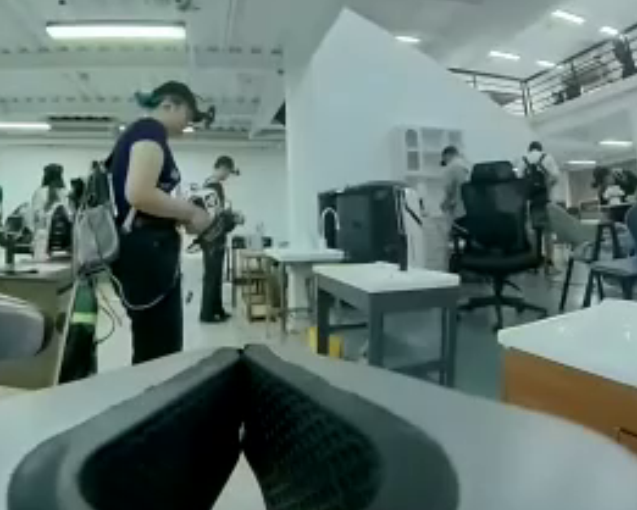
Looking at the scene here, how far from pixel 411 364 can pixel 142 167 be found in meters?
1.279

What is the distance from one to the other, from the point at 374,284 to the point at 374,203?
5.350ft

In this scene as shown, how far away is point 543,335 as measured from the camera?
2.567 ft

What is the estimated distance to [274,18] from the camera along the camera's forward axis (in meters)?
2.815

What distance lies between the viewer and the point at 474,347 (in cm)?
218.5

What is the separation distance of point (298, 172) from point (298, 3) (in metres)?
1.527

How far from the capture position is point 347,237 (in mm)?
3271

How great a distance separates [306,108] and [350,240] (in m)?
1.336

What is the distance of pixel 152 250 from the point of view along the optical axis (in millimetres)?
1216

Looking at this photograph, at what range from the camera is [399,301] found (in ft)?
4.782

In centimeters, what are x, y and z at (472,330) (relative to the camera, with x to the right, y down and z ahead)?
(100.5, 51.4, 247.0)

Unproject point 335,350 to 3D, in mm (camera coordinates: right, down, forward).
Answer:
(103, 547, 2191)

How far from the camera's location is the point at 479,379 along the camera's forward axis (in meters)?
1.803

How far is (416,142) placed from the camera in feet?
14.065

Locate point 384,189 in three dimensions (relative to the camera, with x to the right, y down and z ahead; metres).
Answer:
(0.560, -0.537, 3.101)

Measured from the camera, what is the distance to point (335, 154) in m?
3.697
